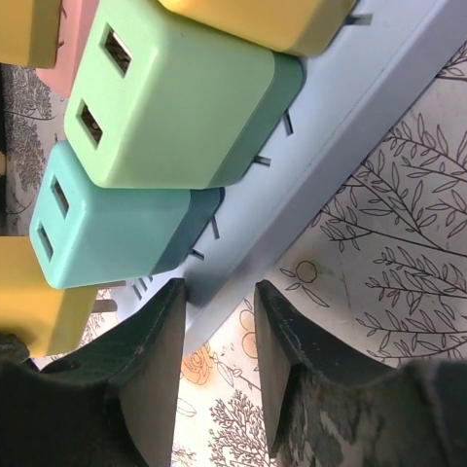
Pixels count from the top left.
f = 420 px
[request] sideways move needed to align with the plug at pixel [183, 94], in cm? Return JSON. Count left as positive.
[reply] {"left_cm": 0.7}
